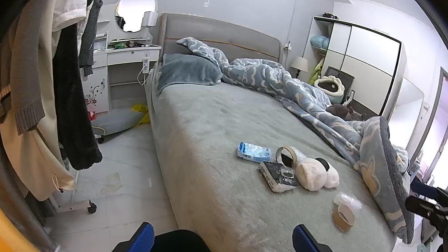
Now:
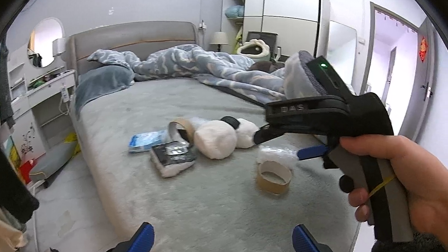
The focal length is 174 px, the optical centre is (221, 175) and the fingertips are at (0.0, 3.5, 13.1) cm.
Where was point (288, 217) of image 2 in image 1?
[346, 249]
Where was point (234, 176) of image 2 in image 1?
[319, 208]
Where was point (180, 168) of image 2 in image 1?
[286, 188]
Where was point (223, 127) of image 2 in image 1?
[321, 168]
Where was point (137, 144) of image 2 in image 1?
[246, 152]
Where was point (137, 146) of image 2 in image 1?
[247, 154]
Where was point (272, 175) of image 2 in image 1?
[343, 215]
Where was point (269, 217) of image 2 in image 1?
[337, 245]
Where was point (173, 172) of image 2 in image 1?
[281, 190]
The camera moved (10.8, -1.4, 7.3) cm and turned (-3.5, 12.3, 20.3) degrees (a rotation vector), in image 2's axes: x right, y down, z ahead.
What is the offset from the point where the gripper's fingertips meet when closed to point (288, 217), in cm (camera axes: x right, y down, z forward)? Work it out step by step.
Match in image 1: (346, 249)
Lens distortion: too large to triangulate
Depth by eye ≈ 19.5 cm
Right of the camera ≈ 8.0 cm
Down from the camera ≈ 5.1 cm
From the fingertips = (right, down, depth) - fingertips = (8.0, 5.1, 19.5) - (0.0, 3.5, 13.1) = (8.0, 1.6, 6.4) cm
Between the fingers? no
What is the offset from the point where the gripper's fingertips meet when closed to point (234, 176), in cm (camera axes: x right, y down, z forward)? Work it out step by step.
Match in image 1: (319, 208)
Lens distortion: too large to triangulate
Depth by eye ≈ 24.8 cm
Right of the camera ≈ 1.7 cm
Down from the camera ≈ 0.1 cm
From the fingertips = (right, down, depth) - fingertips = (1.7, 0.1, 24.8) - (0.0, 3.5, 13.1) = (1.7, -3.4, 11.7) cm
Between the fingers? no
